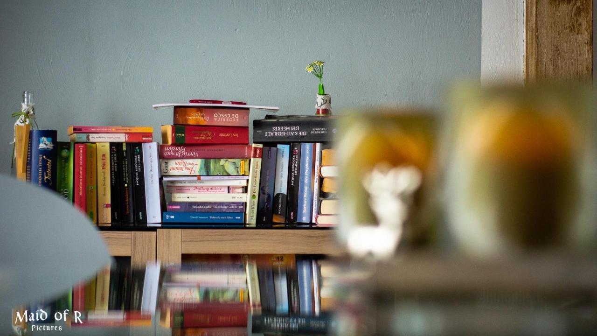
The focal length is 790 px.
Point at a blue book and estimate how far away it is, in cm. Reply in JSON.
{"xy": [203, 217], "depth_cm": 178.2}
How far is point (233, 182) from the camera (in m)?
1.788
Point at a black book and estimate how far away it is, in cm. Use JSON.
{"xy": [294, 129], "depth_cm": 180.5}
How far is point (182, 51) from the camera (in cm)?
196.1
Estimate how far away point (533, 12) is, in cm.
163.4
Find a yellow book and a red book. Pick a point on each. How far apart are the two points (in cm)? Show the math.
Yellow book: pixel (103, 185), depth ≈ 177.8 cm
Red book: pixel (204, 150), depth ≈ 180.0 cm
Gap in the image plane ≈ 23.9 cm
Depth gap = 180.0 - 177.8 = 2.2 cm
Total distance = √(gap in the image plane² + depth gap²) = √(23.9² + 2.2²) = 24.0 cm
